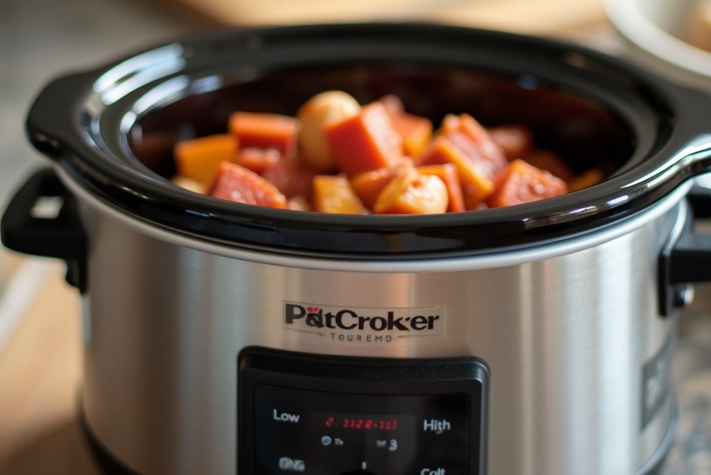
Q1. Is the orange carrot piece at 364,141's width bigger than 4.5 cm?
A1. No

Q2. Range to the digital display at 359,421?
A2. Approximately 61.5 cm

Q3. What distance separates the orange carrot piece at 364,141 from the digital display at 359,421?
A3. Approximately 16.4 cm

